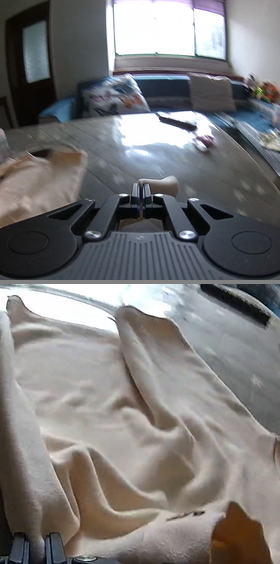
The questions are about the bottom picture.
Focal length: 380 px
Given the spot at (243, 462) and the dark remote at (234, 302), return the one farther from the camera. dark remote at (234, 302)
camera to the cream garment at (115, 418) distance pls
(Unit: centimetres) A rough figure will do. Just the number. 29
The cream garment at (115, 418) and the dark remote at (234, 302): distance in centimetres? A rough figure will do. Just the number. 55
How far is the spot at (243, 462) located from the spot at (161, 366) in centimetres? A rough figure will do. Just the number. 13
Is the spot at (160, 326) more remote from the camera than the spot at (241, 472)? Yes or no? Yes
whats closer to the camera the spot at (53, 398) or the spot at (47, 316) spot at (53, 398)
